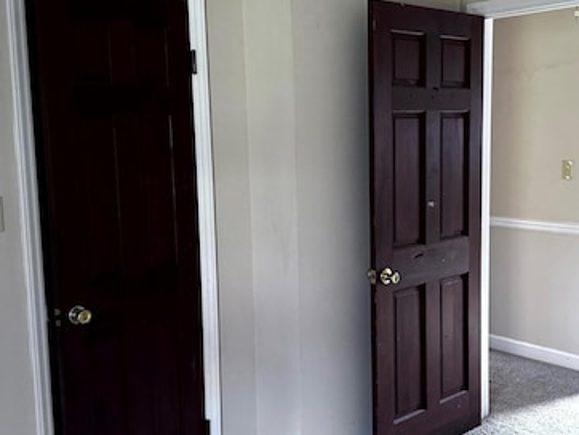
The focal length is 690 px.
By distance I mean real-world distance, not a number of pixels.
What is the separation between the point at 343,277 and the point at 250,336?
490 millimetres

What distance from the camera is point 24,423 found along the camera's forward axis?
246 centimetres

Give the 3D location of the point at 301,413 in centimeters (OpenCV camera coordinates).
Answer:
(5, 82, 289)

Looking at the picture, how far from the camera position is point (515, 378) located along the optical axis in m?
4.09

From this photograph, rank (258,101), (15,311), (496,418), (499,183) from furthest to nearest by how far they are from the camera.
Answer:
(499,183)
(496,418)
(258,101)
(15,311)

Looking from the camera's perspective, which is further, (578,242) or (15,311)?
(578,242)

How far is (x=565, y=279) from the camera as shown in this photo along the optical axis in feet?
13.6

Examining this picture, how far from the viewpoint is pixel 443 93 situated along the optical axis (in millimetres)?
3093

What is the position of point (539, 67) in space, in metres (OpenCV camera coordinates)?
(1.54, -0.92, 4.15)

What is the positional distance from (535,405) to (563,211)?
121 centimetres

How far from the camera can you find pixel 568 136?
4050 mm

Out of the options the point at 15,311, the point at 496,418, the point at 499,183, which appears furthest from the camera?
the point at 499,183

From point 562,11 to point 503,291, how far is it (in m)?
1.81

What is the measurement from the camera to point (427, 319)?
10.3ft

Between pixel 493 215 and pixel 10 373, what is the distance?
10.4 feet

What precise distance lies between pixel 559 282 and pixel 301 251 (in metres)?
2.14

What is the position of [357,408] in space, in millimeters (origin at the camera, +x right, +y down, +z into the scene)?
(311, 867, 3096)

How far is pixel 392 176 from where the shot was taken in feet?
9.59

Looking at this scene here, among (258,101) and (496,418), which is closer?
(258,101)

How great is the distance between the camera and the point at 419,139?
3.03 m

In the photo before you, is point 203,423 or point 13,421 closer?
point 13,421

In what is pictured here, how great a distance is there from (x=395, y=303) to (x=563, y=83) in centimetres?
197

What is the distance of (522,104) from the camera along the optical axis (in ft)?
14.0
